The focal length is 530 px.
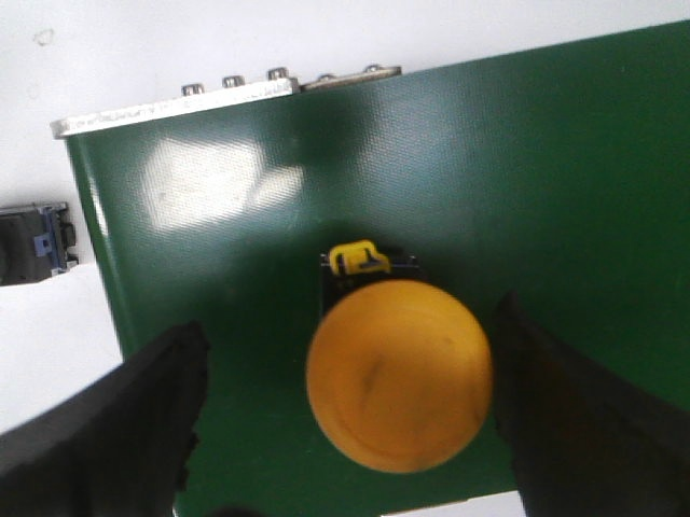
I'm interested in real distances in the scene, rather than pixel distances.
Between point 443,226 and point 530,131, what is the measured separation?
0.135 ft

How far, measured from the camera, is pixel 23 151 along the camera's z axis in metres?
0.234

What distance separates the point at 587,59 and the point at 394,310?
0.110m

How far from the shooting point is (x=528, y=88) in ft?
0.556

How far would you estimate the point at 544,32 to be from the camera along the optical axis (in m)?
0.227

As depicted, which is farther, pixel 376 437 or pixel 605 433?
pixel 376 437

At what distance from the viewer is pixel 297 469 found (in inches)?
7.42

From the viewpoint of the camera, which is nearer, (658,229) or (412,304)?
(412,304)

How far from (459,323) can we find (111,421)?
0.072 metres

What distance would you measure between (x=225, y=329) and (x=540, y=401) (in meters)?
0.110

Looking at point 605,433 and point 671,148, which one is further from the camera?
point 671,148

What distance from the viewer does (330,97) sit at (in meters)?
0.168

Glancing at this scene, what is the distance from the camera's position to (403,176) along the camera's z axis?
17.4cm

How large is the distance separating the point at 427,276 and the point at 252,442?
0.085 m

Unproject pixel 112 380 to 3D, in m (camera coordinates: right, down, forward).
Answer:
(-0.042, 0.026, 0.096)

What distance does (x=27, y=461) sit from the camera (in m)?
0.068

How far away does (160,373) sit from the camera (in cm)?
10.5

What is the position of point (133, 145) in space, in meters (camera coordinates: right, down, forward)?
(-0.068, -0.028, 0.169)

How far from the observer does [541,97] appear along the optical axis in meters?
0.170

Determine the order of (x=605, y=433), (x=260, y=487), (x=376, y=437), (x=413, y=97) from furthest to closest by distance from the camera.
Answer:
(x=260, y=487) → (x=413, y=97) → (x=376, y=437) → (x=605, y=433)

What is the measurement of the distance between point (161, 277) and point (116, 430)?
0.095 metres

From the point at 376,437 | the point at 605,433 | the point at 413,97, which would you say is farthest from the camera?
the point at 413,97

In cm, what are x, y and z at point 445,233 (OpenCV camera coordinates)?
(3.3, -0.1, 17.7)
